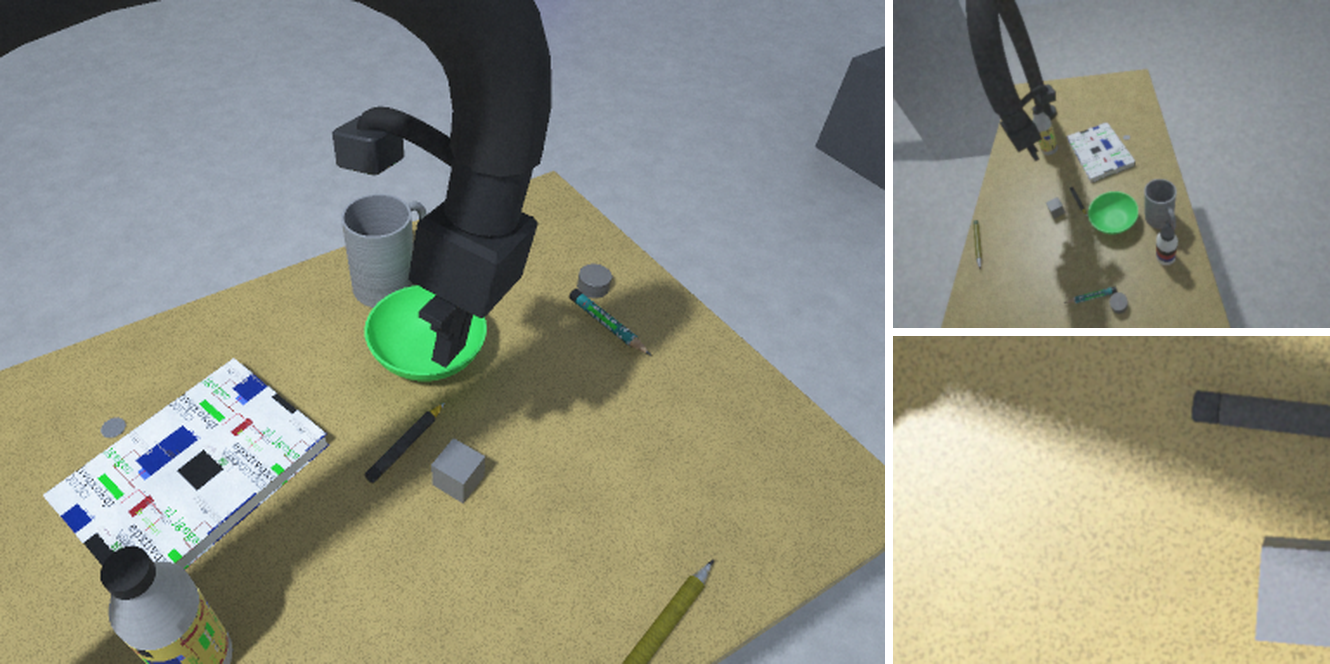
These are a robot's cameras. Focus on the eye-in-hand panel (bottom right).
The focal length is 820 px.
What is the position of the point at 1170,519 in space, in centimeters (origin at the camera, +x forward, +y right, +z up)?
(33.8, 2.4, -0.8)

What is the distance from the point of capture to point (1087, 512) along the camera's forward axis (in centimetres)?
34.6

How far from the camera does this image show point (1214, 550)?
335 mm

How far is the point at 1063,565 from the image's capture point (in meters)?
0.350

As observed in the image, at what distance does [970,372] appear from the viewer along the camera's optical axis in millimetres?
352

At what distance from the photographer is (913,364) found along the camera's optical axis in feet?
1.172

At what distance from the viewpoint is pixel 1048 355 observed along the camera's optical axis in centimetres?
34.4

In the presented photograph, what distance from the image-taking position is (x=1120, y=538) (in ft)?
1.127

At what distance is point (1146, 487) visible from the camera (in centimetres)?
33.9

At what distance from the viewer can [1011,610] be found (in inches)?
14.02
